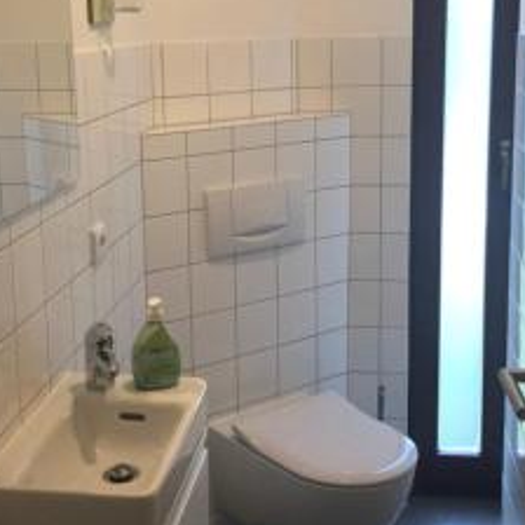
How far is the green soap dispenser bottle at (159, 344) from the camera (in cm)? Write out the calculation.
Endpoints: (156, 296), (156, 391)
Physical size ~ 19.6 cm
Size in the image = 391 - 296 = 95 px
Focal length ~ 920 px
Depth = focal length * physical size / size in the image = 920 * 19.6 / 95 = 189.8 cm
